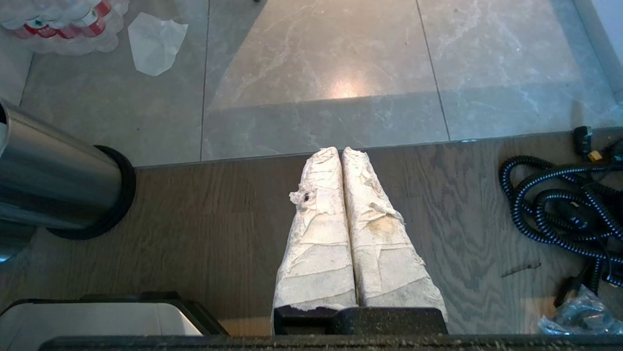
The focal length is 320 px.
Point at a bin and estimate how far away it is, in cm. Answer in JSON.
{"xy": [53, 180], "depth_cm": 55.8}
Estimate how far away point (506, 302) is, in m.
0.643
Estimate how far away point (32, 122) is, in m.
0.529
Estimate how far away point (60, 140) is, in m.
0.577
